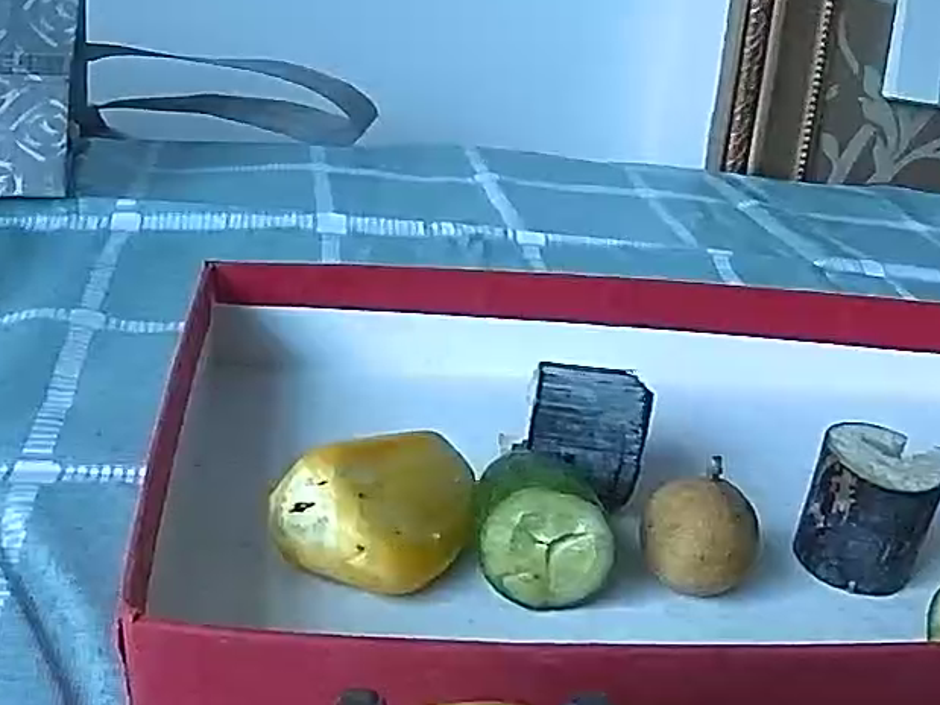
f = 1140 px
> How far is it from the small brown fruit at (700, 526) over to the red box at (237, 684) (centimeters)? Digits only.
11.8
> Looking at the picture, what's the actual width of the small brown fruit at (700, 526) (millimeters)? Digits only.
28
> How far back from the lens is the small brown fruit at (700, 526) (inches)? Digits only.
10.3
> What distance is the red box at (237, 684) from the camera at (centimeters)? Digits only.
19.8
